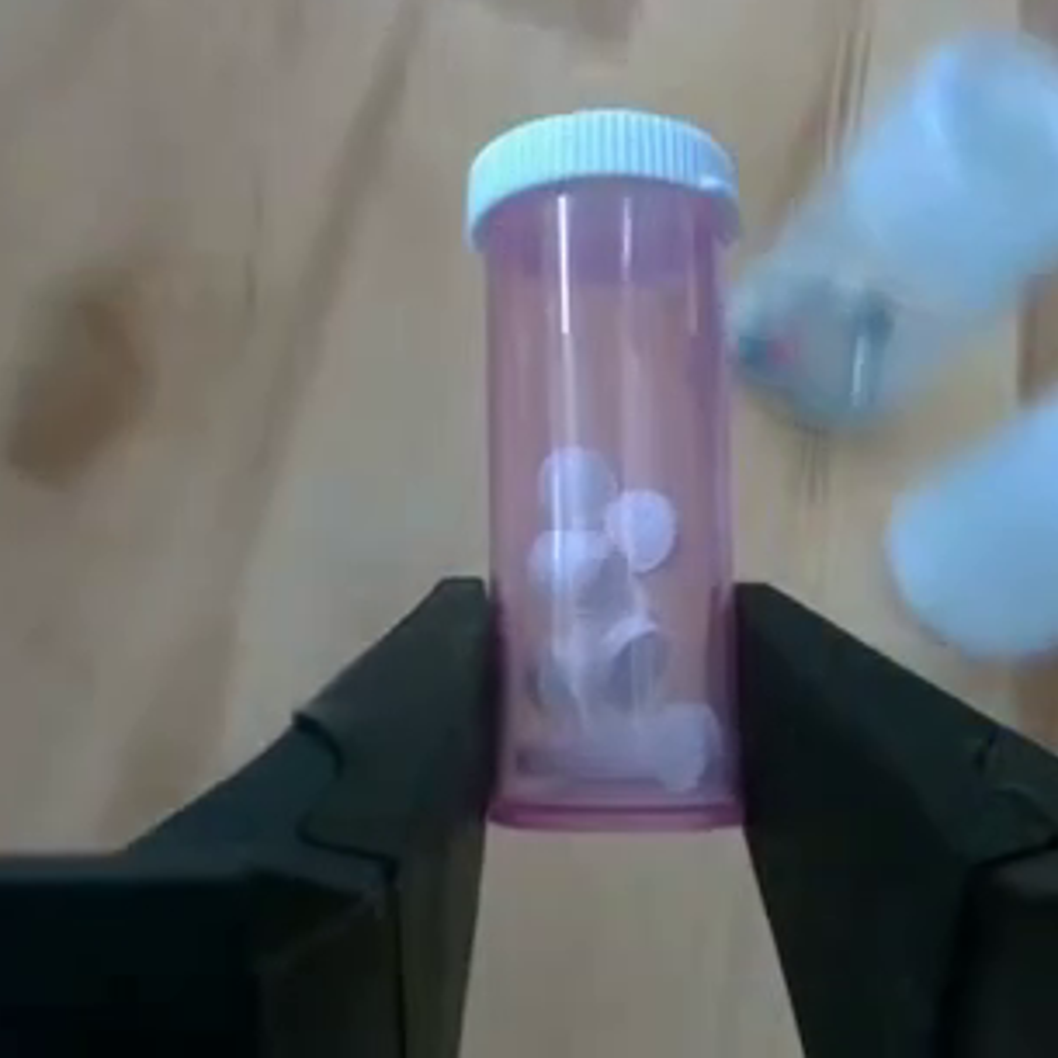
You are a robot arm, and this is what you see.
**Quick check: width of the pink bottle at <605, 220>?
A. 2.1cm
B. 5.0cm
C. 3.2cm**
A. 2.1cm

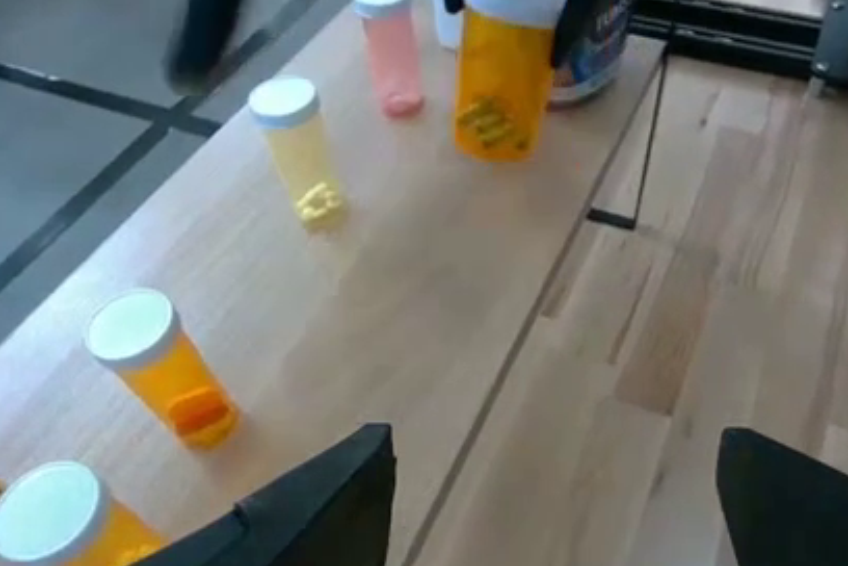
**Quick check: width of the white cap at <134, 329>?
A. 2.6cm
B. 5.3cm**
A. 2.6cm

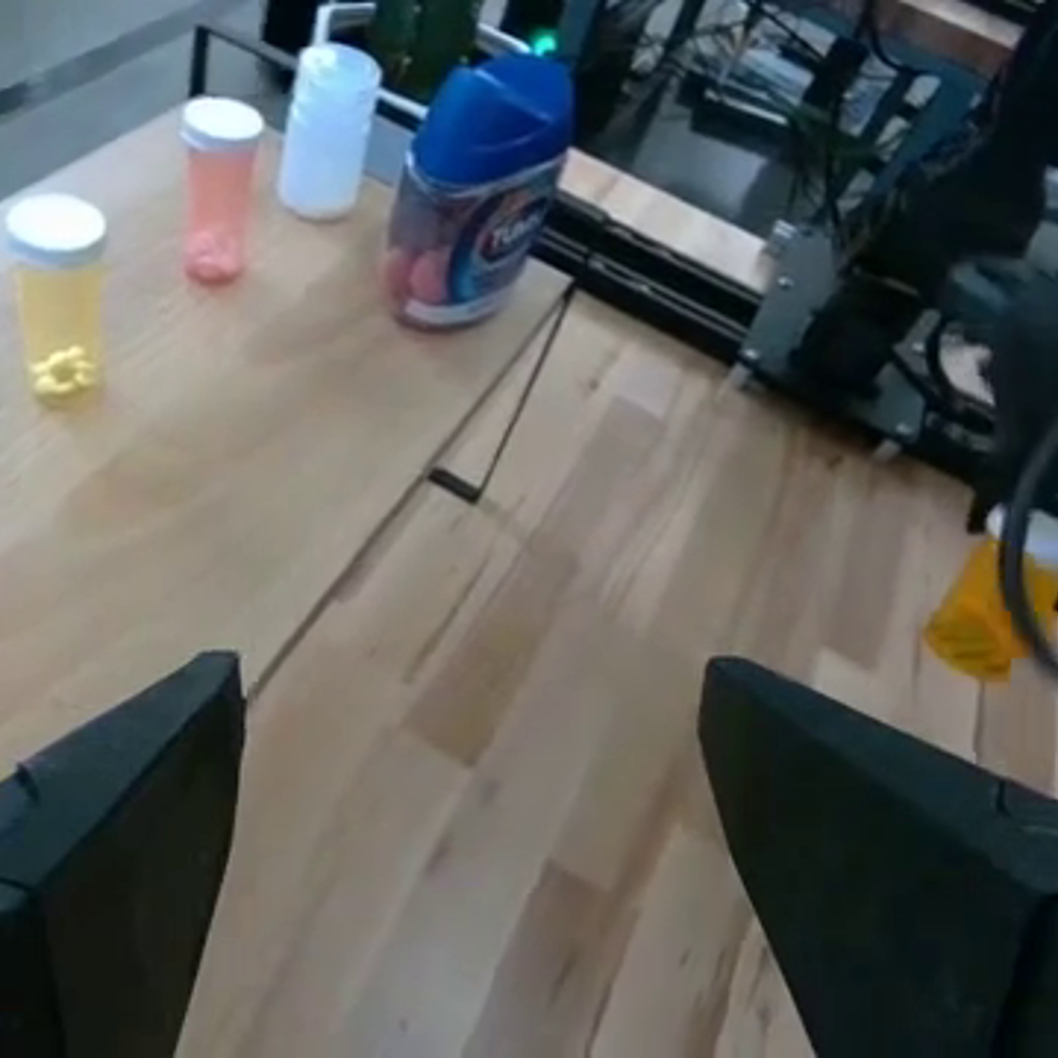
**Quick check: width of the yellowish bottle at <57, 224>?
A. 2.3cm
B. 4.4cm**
A. 2.3cm

